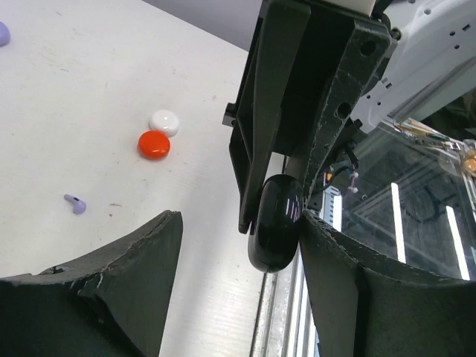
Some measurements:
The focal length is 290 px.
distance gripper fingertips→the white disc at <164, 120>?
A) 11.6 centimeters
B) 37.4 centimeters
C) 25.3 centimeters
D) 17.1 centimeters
B
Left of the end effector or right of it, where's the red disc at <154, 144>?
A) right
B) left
B
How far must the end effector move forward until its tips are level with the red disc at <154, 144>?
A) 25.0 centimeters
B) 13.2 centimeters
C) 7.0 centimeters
A
